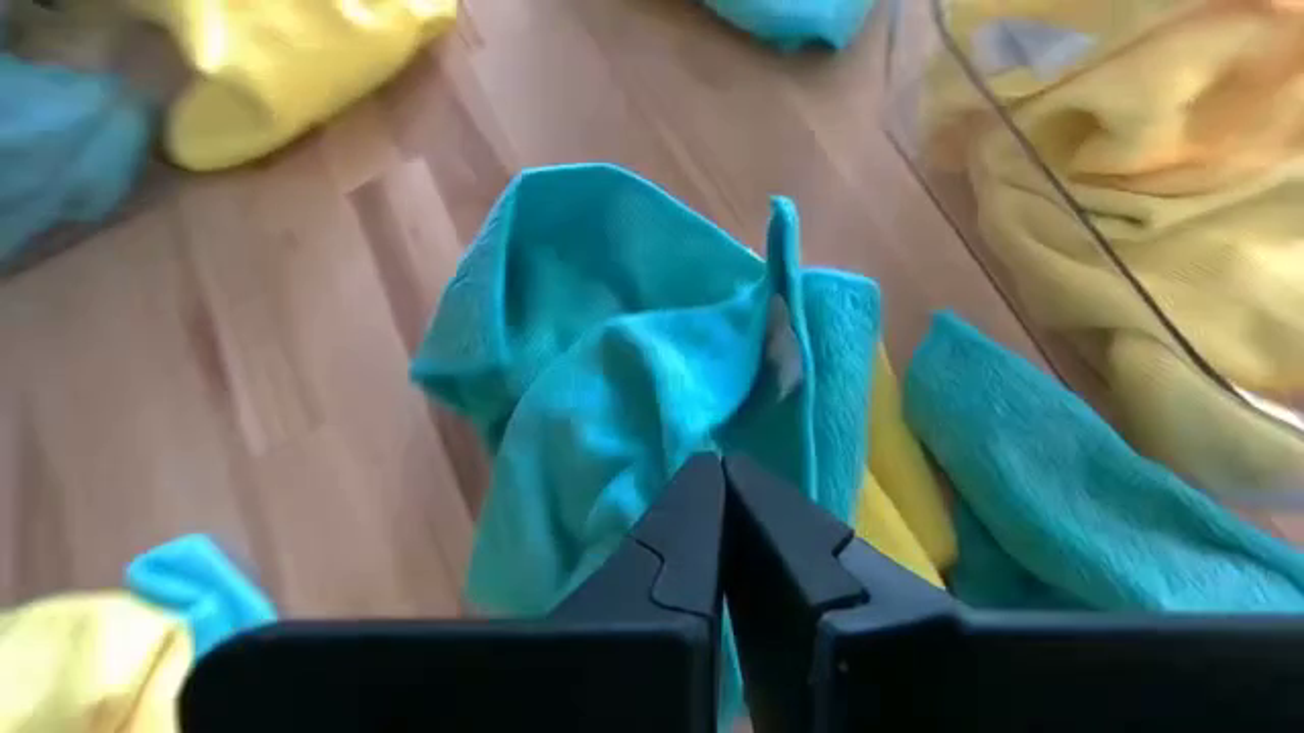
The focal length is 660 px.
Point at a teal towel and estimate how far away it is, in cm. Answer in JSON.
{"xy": [632, 347], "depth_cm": 23.7}
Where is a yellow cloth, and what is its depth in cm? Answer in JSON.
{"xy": [288, 58], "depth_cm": 32.4}
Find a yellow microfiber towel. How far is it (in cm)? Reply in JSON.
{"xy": [1156, 115], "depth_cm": 22.6}
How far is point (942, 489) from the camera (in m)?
0.249
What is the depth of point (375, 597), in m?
0.285
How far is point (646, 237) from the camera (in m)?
0.264
